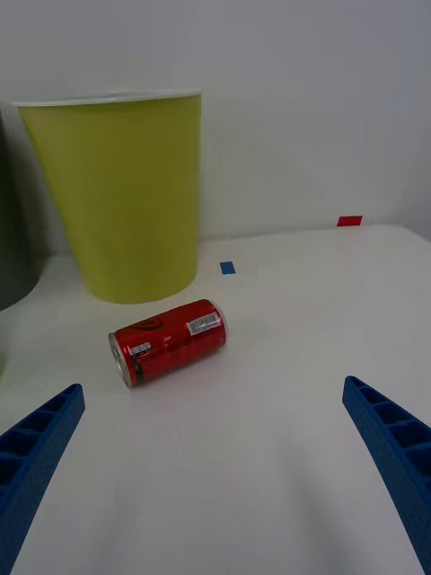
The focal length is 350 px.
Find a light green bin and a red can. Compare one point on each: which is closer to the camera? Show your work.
Light green bin: at (126, 193), depth ~ 36.5 cm
Red can: at (170, 341), depth ~ 31.5 cm
Depths: 31.5 < 36.5
Answer: red can
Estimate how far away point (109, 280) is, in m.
0.431
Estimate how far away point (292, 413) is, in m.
0.297
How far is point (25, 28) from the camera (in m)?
0.407
